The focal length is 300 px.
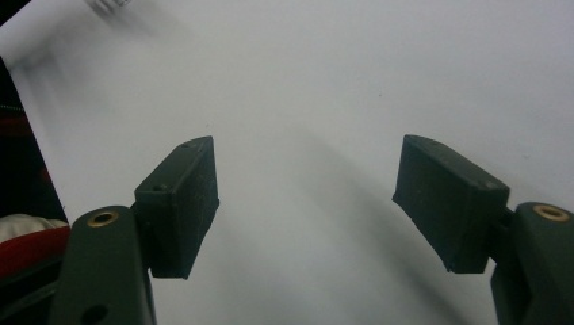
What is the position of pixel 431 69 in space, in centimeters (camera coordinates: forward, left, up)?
(16.0, -7.9, 5.1)

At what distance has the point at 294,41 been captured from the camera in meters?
0.207

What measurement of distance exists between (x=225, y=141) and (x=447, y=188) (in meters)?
0.137

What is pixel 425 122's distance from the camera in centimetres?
14.7

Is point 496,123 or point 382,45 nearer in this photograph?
point 496,123

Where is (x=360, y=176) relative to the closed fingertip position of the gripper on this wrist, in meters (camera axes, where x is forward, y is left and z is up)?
(0.033, -0.028, -0.001)

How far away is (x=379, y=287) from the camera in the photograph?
4.71 inches

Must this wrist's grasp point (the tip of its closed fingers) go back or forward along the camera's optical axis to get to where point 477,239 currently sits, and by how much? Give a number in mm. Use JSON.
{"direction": "back", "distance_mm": 40}

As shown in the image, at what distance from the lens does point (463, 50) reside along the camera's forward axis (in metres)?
0.159

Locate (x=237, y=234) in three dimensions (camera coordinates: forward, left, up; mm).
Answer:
(153, 25, -38)

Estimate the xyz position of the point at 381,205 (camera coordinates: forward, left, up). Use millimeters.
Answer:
(135, -43, -20)

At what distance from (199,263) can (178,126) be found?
9.9 centimetres

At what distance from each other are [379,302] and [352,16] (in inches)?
6.92

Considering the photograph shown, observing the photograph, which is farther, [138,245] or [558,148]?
[558,148]

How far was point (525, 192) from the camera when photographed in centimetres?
11.7

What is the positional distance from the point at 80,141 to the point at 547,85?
0.307m

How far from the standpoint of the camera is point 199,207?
0.087 metres

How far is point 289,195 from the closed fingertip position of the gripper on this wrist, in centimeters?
4.3

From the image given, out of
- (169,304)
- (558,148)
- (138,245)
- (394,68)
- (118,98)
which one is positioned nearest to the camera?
(138,245)

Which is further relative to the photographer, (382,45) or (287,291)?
(382,45)

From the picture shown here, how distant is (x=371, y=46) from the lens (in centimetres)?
18.2

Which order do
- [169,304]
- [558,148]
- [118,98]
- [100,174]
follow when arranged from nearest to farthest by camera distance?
1. [558,148]
2. [169,304]
3. [100,174]
4. [118,98]

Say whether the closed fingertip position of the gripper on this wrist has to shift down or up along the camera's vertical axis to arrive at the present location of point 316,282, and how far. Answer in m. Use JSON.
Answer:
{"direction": "down", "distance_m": 0.046}

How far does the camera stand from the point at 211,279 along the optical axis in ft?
0.481

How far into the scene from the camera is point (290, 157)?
16.4 centimetres

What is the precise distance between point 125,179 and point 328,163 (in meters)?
0.141

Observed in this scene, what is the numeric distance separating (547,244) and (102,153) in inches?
9.98
